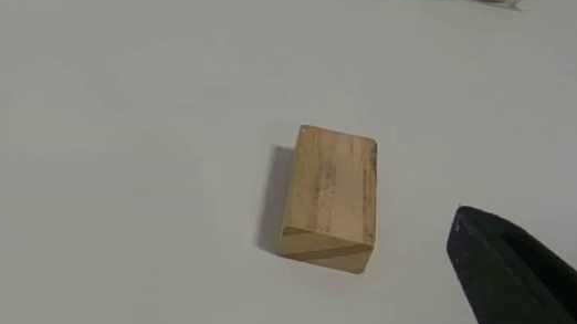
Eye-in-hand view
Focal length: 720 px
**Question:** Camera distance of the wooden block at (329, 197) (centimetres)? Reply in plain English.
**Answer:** The camera is 30.0 centimetres from the wooden block at (329, 197).

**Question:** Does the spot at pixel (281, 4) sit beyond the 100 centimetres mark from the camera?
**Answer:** no

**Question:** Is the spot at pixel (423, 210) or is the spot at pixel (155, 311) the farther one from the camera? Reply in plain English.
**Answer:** The spot at pixel (423, 210), by depth.

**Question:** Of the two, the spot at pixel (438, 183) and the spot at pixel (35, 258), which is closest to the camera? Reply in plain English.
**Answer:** The nearer one is the spot at pixel (35, 258).

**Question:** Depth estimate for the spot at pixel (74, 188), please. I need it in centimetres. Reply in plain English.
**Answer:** Depth: 30.4 centimetres.

